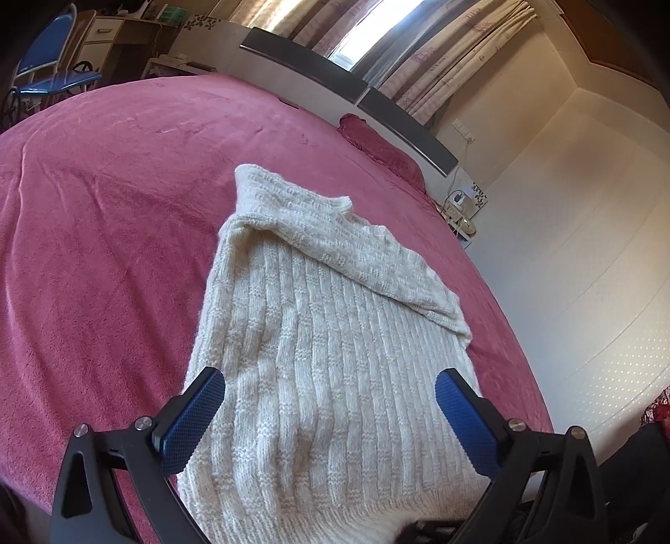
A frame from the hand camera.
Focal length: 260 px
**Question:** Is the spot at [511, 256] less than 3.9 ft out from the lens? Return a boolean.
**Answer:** false

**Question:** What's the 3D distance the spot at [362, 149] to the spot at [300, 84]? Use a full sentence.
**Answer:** The spot at [300, 84] lies at a distance from the spot at [362, 149] of about 2.1 ft.

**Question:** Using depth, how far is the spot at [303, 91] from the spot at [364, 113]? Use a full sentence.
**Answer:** The 3D distance between the spot at [303, 91] and the spot at [364, 113] comes to 1.4 ft.

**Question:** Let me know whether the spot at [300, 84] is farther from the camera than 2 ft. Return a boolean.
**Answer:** true

